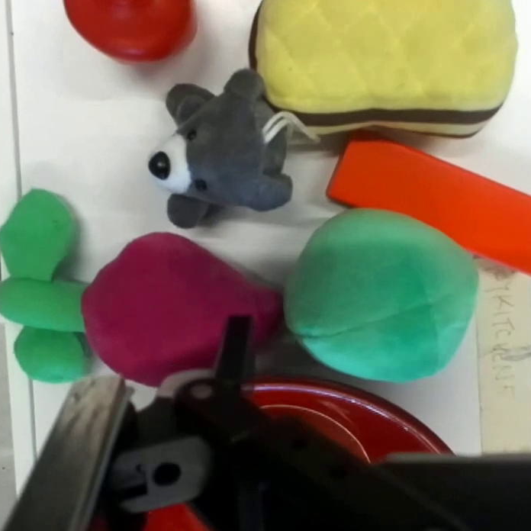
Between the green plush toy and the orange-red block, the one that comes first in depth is the green plush toy.
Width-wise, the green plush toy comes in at six centimetres.
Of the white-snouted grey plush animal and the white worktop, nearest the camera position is the white-snouted grey plush animal.
